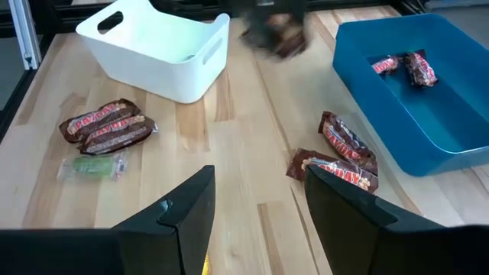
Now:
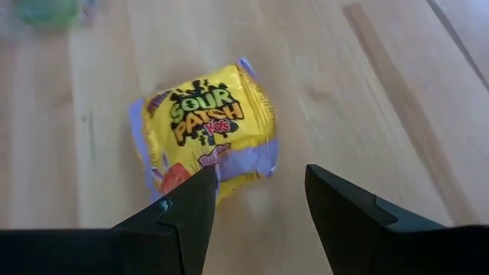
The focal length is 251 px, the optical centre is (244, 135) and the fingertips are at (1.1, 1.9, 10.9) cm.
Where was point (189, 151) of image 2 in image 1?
out of view
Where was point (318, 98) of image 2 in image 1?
[235, 257]
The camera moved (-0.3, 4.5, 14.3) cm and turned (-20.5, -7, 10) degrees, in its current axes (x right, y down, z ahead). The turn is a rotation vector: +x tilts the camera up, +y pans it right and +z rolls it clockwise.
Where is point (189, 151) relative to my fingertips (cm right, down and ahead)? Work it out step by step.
Same point in image 1: out of view, so can't triangulate
Estimated depth: about 11.6 cm
Right of the camera = (x - centre x) * depth / focal length = (189 - 244) * 11.6 / 251 = -2.5 cm
Down from the camera = (y - centre y) * depth / focal length = (151 - 135) * 11.6 / 251 = 0.7 cm
Offset = (right, down, depth) - fingertips = (-2.5, 0.7, 11.6) - (1.1, 1.9, 10.9) = (-3.6, -1.2, 0.7) cm
Would the fingertips close on that exact spot? maybe
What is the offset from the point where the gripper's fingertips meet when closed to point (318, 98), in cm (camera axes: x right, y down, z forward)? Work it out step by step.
Same point in image 1: (235, 257)
Lens distortion: small
Corrected for the turn = (235, 257) rotated by (20.5, 7, -10) degrees = (277, 157)
Parallax in y = 157 - 98 = 59 px
Pixels from centre = 157 - 135 = 22 px
Depth = (focal length * move down - pixels from centre * move ahead) / parallax = (251 * 4.5 - 22 * 14.3) / 59 = (1129.5 - 314.6) / 59 = 814.9 / 59 = 13.8 cm
Right of the camera = (x - centre x) * depth / focal length = (318 - 244) * 13.8 / 251 = 4.1 cm
Down from the camera = (y - centre y) * depth / focal length = (98 - 135) * 13.8 / 251 = -2.0 cm
Offset = (right, down, depth) - fingertips = (4.1, -2.0, 13.8) - (1.1, 1.9, 10.9) = (3.0, -3.9, 2.9) cm
Would the fingertips close on that exact spot? no
